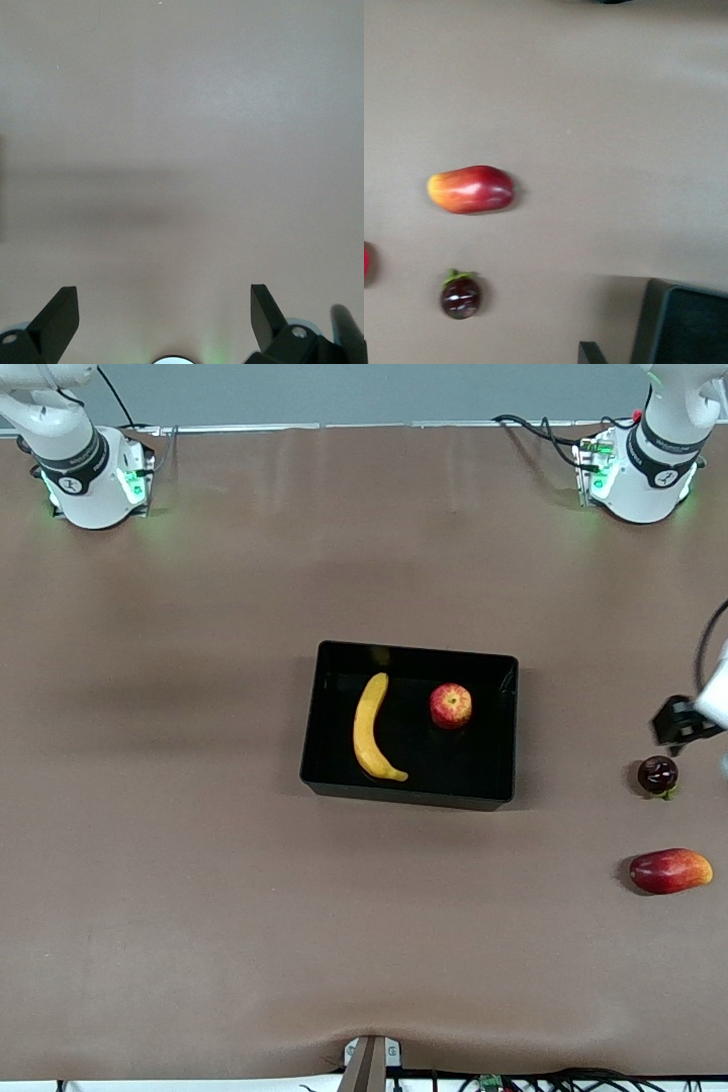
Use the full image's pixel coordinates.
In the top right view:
> Looking at the image, how far left or right of the fingertips is the box at (654, 323)?
1) right by 19.6 centimetres
2) left by 19.6 centimetres
1) right by 19.6 centimetres
> The box at (654, 323): how far in front of the fingers, along the direction the hand points?
1) 50.1 centimetres
2) 24.7 centimetres
2) 24.7 centimetres
